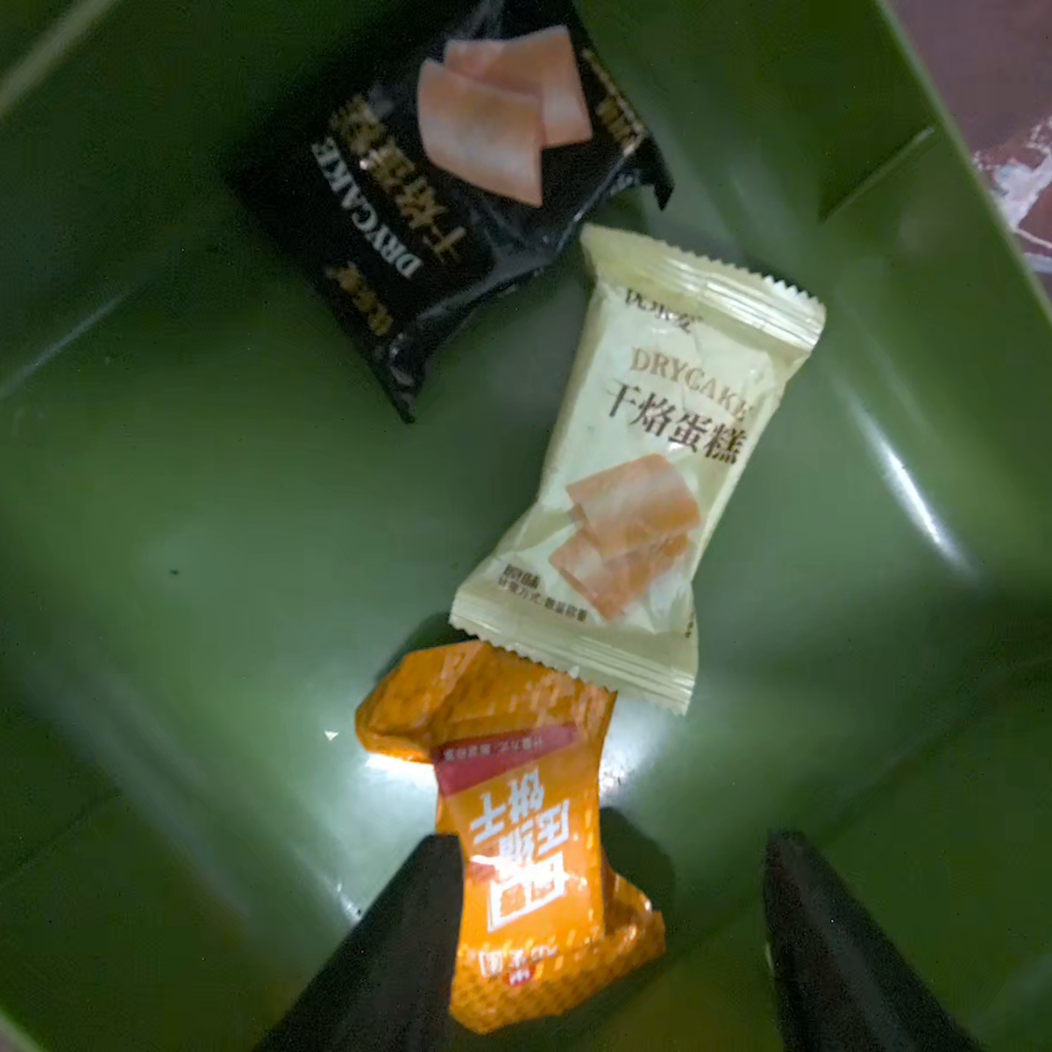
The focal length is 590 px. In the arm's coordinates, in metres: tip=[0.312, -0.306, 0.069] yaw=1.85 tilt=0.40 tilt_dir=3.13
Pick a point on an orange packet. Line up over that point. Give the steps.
Orange packet: pixel (469, 710)
Spot straight below the gripper: (597, 773)
Error right in the image ≈ -0.026 m
Error up in the image ≈ 0.013 m
Image right, in the arm's axes = (cos(yaw), sin(yaw)) = (cos(1.85), sin(1.85)) = (-0.276, 0.961)
Image up, in the arm's axes = (-sin(yaw), cos(yaw)) = (-0.961, -0.276)
Move = error right · image right + error up · image up = -0.026 · (-0.276, 0.961) + 0.013 · (-0.961, -0.276) = (-0.005, -0.029) m
New position = tip + move = (0.312, -0.306) + (-0.005, -0.029) = (0.307, -0.335) m
Distance to move = √((-0.005)² + (-0.029)²) = 0.029 m
Already lined up (within 0.02 m)? 0.029 ≥ 0.02, so no
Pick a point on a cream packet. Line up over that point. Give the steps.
Cream packet: pixel (697, 341)
Spot straight below the gripper: (597, 773)
Error right in the image ≈ 0.022 m
Error up in the image ≈ 0.082 m
Image right, in the arm's axes = (cos(yaw), sin(yaw)) = (cos(1.85), sin(1.85)) = (-0.276, 0.961)
Image up, in the arm's axes = (-sin(yaw), cos(yaw)) = (-0.961, -0.276)
Move = error right · image right + error up · image up = 0.022 · (-0.276, 0.961) + 0.082 · (-0.961, -0.276) = (-0.085, -0.001) m
New position = tip + move = (0.312, -0.306) + (-0.085, -0.001) = (0.227, -0.307) m
Distance to move = √((-0.085)² + (-0.001)²) = 0.085 m
Already lined up (within 0.02 m)? 0.085 ≥ 0.02, so no
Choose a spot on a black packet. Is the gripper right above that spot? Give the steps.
Black packet: pixel (411, 246)
Spot straight below the gripper: (597, 773)
Error right in the image ≈ -0.034 m
Error up in the image ≈ 0.098 m
Image right, in the arm's axes = (cos(yaw), sin(yaw)) = (cos(1.85), sin(1.85)) = (-0.276, 0.961)
Image up, in the arm's axes = (-sin(yaw), cos(yaw)) = (-0.961, -0.276)
Move = error right · image right + error up · image up = -0.034 · (-0.276, 0.961) + 0.098 · (-0.961, -0.276) = (-0.085, -0.060) m
New position = tip + move = (0.312, -0.306) + (-0.085, -0.060) = (0.227, -0.366) m
Distance to move = √((-0.085)² + (-0.060)²) = 0.104 m
Lined up (within 0.02 m)? 0.104 ≥ 0.02, so no
